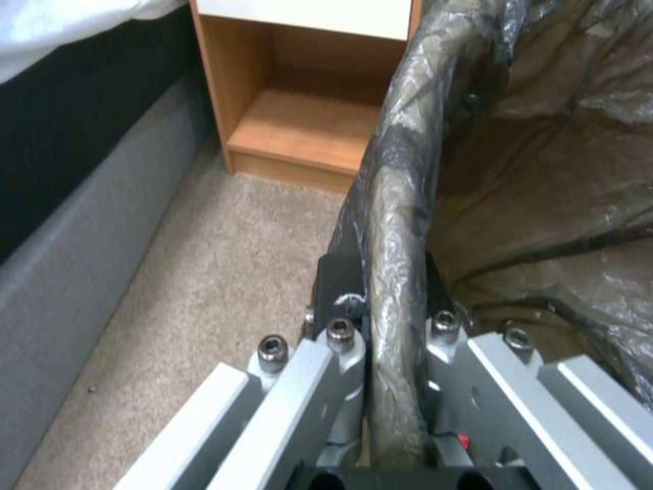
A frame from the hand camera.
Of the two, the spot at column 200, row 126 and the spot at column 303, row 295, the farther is the spot at column 200, row 126.
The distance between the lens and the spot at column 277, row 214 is 0.71 m.
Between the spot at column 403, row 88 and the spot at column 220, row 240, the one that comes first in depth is the spot at column 403, row 88.
